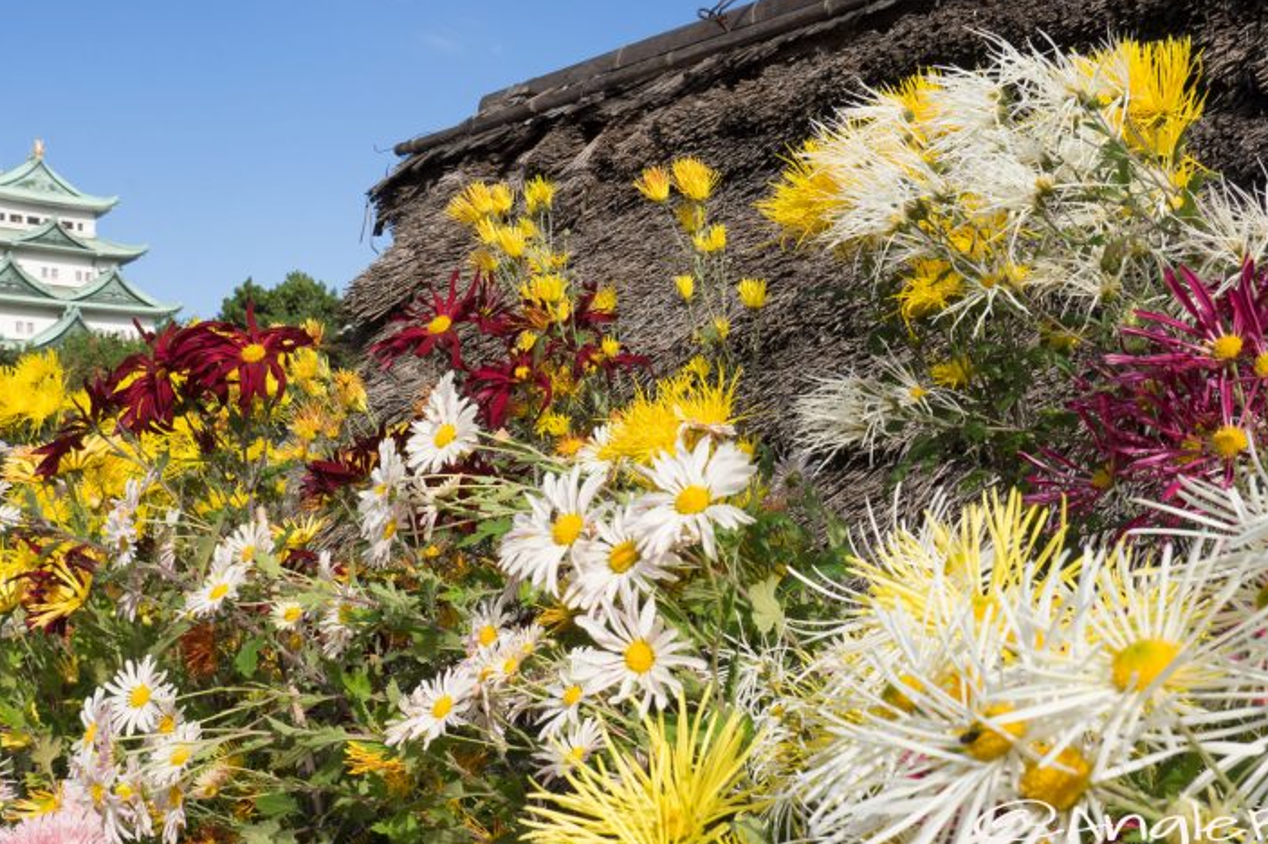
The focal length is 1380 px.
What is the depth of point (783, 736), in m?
0.766
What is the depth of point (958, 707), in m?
0.496
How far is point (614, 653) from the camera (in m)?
0.936
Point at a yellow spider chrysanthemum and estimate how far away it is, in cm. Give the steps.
Position in the image: (965, 554)
Endpoints: (852, 574), (1066, 531)
Span in the image = √((1066 - 852)² + (574 - 531)²) = 218 px
Physical span ≈ 10.8 cm
Depth = focal length · physical span / span in the image = 1380 · 10.8 / 218 = 68.4 cm
